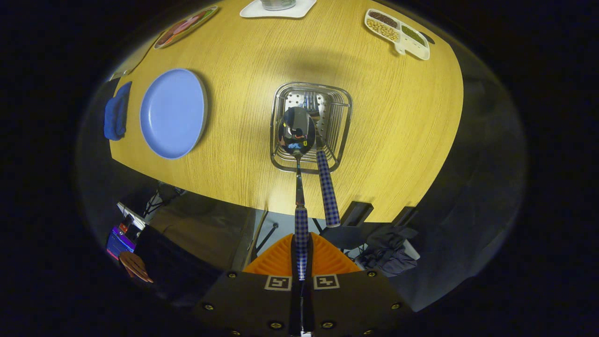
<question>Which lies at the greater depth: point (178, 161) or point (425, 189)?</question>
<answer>point (425, 189)</answer>
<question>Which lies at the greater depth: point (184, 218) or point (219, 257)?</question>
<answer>point (184, 218)</answer>
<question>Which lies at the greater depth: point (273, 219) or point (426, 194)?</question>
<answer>point (273, 219)</answer>
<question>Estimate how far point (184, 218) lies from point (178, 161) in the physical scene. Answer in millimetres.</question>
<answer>199 mm</answer>
